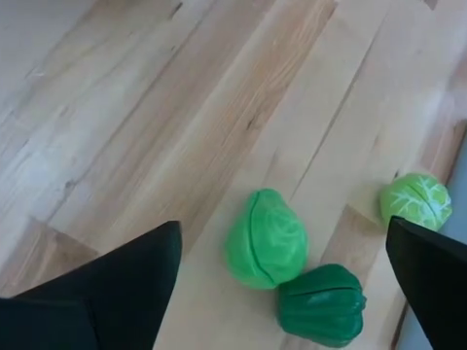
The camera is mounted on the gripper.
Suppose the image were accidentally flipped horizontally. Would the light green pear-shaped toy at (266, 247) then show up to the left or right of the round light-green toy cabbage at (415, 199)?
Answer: right
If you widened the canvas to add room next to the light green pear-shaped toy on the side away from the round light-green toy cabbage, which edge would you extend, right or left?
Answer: left
